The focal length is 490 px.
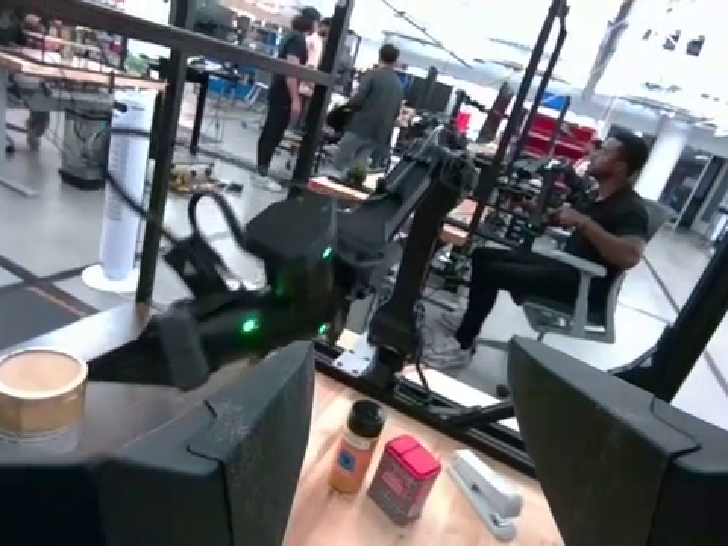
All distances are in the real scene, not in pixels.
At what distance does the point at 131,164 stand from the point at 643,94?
358.8 cm

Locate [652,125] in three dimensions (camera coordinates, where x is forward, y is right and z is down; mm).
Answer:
(3966, 2356, -1206)

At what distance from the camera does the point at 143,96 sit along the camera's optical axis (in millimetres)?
2177

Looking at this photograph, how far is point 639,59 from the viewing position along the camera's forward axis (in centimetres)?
360.3

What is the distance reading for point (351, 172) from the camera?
2348 millimetres

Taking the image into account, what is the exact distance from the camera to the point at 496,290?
7.777ft

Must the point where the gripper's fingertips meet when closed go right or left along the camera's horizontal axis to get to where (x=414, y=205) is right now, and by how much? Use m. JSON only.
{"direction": "right", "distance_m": 0.044}

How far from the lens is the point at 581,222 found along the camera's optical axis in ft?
6.995

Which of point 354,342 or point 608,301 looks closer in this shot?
point 354,342

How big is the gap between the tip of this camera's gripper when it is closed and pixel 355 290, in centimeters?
33.0

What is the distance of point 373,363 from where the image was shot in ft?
2.699

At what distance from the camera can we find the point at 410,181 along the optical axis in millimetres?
544

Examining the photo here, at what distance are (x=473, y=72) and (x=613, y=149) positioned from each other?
221.7cm

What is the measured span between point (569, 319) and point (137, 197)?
6.812ft

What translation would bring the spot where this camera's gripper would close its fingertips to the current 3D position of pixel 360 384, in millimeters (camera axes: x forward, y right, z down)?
(722, -18, 169)

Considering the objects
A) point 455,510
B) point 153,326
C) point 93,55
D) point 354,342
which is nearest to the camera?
point 153,326

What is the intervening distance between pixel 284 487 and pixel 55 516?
46 millimetres

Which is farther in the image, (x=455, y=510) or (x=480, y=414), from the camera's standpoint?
(x=480, y=414)

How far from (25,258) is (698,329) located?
2851 millimetres

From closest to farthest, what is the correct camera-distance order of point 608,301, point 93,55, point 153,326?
point 153,326 < point 608,301 < point 93,55

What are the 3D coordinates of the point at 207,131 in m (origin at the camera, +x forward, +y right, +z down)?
(4.819, -1.538, -1.386)

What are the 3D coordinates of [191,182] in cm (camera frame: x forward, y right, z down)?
(395.7, -138.4, -72.4)

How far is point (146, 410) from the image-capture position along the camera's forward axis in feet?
1.631

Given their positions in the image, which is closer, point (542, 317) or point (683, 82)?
point (542, 317)

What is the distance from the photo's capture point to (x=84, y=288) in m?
2.384

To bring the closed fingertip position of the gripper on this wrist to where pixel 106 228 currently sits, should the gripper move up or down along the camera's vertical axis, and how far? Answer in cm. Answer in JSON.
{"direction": "up", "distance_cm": 23.4}

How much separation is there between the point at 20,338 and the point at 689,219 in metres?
5.200
